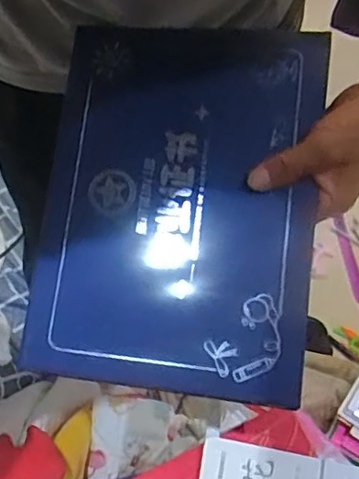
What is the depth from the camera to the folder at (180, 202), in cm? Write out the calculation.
Opposite edges: (173, 30), (173, 393)
True size across the line of sight ≈ 30.6 cm
Size in pixels = 393 - 30 = 363 px
Focal length ≈ 590 px
Distance = focal length * true size / size in pixels = 590 * 30.6 / 363 = 49.7 cm
